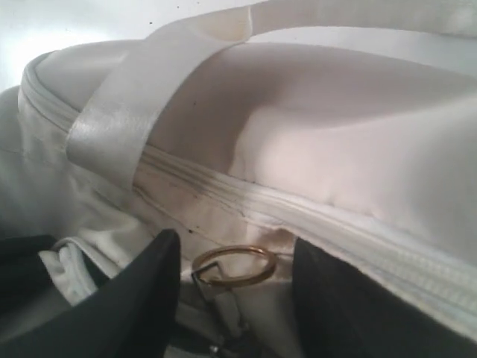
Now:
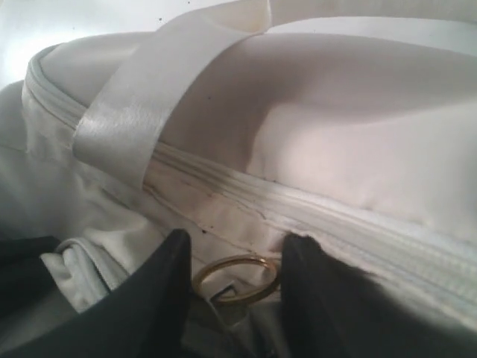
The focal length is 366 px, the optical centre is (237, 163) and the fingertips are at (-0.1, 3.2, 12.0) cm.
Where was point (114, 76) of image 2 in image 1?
[104, 83]
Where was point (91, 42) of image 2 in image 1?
[83, 50]
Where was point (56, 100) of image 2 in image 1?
[50, 105]
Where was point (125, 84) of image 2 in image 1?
[115, 90]
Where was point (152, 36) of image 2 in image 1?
[140, 45]
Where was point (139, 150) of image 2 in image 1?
[128, 153]
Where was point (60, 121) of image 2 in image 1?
[55, 125]
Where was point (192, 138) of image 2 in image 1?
[177, 141]
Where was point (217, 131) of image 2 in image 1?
[200, 135]
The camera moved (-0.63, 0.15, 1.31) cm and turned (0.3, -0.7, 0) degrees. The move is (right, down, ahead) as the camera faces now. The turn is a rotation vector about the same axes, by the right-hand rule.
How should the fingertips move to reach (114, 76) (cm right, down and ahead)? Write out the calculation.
Match in image 1: (104, 83)
Lens distortion: small
With the camera's turn undone = (104, 83) rotated by (-0.3, 0.7, 0) degrees = (109, 85)
Disparity in y = 85 − 76 = 9 px, too small to triangulate
Depth by eye ≈ 15.7 cm
Right of the camera = (x − centre x) × depth / focal length = (114 − 237) × 15.7 / 366 = -5.3 cm
Down from the camera = (y − centre y) × depth / focal length = (76 − 163) × 15.7 / 366 = -3.7 cm
Offset = (right, down, depth) − fingertips = (-5.3, -3.7, 15.7) − (-0.1, 3.2, 12.0) = (-5.2, -6.9, 3.7) cm
Between the fingers? no
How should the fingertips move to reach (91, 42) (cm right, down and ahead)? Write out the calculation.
Match in image 1: (83, 50)
Lens distortion: small
With the camera's turn undone = (83, 50) rotated by (-0.3, 0.7, 0) degrees = (88, 53)
Disparity in y = 53 − 42 = 11 px
Pixels from centre = 53 − 163 = -110 px
Depth = (focal length × move down − pixels from centre × move ahead) / disparity = (366 × 0.15 − (-110) × 1.31) / 11 = (54.9 − (-144.1)) / 11 = 199 / 11 = 18.1 cm
Right of the camera = (x − centre x) × depth / focal length = (91 − 237) × 18.1 / 366 = -7.2 cm
Down from the camera = (y − centre y) × depth / focal length = (42 − 163) × 18.1 / 366 = -6.0 cm
Offset = (right, down, depth) − fingertips = (-7.2, -6.0, 18.1) − (-0.1, 3.2, 12.0) = (-7.1, -9.2, 6.1) cm
Between the fingers? no
